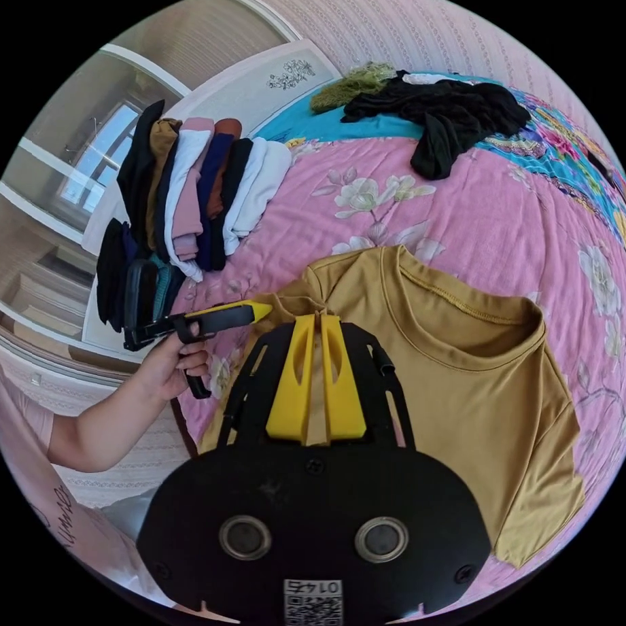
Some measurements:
I'm checking: point 481,376 further than 10 in from the camera?
no

Estimate how far from the lens point 262,195 is. (in inches) Tell me briefly.
I'd say 15.9 in.

What distance separates point 380,183 from the camera? (in inches) Tell me briefly.
I'd say 10.9 in.

I want the one farther from the camera, point 308,242 or point 472,306. Tell me briefly.
I'd go with point 308,242.

What's the range from the camera to point 161,240? (in inches) Tell me briefly.
Roughly 13.1 in.

